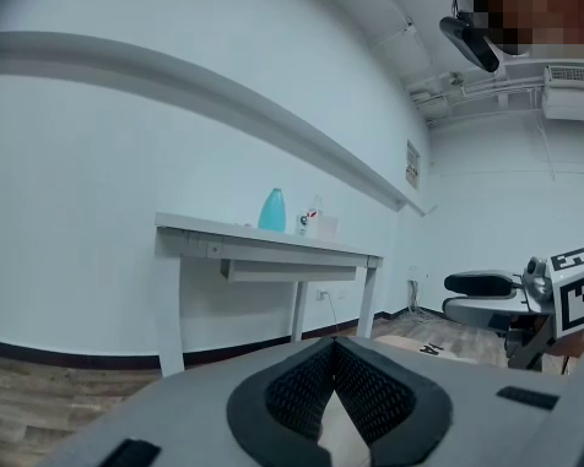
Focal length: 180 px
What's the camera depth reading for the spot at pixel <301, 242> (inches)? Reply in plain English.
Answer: It's about 18.8 inches away.
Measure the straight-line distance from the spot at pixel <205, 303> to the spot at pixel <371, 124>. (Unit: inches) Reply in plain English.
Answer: Straight line: 71.8 inches.
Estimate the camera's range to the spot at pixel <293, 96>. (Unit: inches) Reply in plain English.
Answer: That's 39.4 inches.
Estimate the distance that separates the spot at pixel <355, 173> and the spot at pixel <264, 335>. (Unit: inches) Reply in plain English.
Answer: Looks like 57.8 inches.
